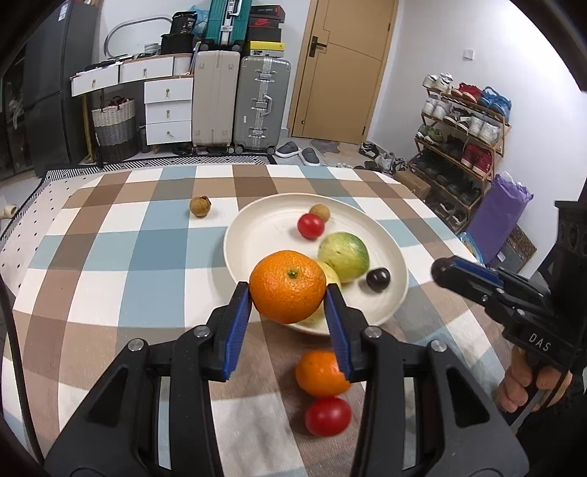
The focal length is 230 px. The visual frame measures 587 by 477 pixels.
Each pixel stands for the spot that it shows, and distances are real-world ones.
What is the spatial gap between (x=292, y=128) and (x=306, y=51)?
788 mm

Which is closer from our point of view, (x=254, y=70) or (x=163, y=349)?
(x=163, y=349)

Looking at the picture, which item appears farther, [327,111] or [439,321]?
[327,111]

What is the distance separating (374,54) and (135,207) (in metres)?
2.471

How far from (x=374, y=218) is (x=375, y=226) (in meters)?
0.066

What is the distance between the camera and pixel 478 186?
1.103 meters

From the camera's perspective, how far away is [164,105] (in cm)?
118.1

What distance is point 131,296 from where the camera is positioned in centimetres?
16.9

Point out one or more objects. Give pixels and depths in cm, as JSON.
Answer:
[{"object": "white plate", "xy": [256, 235], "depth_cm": 25.7}, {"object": "brown longan", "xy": [200, 206], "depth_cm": 26.2}, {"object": "large orange", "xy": [288, 285], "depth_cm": 10.6}, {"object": "checked table", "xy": [110, 264], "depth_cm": 18.8}, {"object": "red tomato", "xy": [327, 417], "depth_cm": 10.2}]

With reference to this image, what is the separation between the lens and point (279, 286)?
106 millimetres

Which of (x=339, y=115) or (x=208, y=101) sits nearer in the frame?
(x=208, y=101)

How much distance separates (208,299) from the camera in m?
0.189

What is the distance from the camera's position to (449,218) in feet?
4.057

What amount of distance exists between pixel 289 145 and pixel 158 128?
38.74 inches

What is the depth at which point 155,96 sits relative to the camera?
110.3cm

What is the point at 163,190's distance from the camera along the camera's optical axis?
1.011 feet

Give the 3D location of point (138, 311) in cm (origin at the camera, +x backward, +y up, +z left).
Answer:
(-16.1, -7.3, 13.3)

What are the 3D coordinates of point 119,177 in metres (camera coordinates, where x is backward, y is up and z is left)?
(-0.320, 0.096, 0.305)
